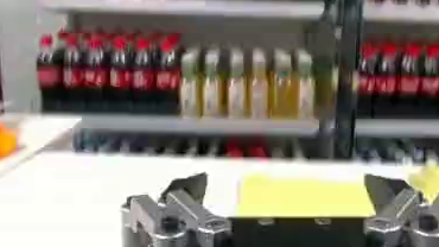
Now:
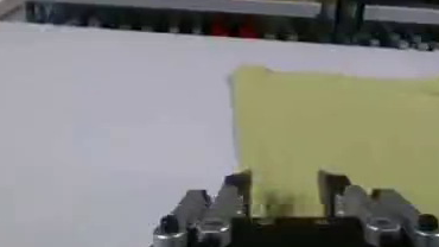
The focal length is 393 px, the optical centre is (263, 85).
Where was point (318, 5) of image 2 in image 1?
[316, 124]
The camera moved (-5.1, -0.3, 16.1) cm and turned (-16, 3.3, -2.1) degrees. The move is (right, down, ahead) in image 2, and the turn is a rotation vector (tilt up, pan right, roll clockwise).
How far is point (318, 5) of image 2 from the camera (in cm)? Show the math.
In image 1: (316, 124)
Lens distortion: small
Without the rotation = (316, 124) rotated by (16, -3.3, 2.1) degrees = (294, 15)
Parallax in x = 294 - 318 = -24 px
Pixels from centre = 294 - 263 = 31 px
Depth = (focal length × move right - pixels from centre × move ahead) / parallax = (393 × (-5.1) - 31 × 16.1) / (-24) = (-2004.3 - 499.1) / (-24) = -2503.4 / (-24) = 104.3 cm
